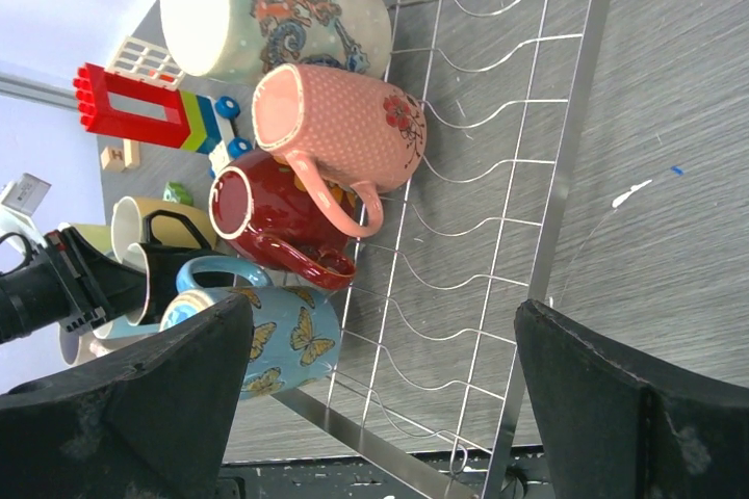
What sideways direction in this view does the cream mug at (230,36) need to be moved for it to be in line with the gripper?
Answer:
Right
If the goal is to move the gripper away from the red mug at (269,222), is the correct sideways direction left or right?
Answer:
Right
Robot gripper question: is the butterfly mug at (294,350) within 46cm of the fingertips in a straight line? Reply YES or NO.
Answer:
YES
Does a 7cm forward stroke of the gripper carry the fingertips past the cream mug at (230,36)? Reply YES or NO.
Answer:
NO
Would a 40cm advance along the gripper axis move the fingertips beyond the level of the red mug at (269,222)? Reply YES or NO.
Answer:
YES
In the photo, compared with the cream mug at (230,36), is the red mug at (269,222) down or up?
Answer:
Down
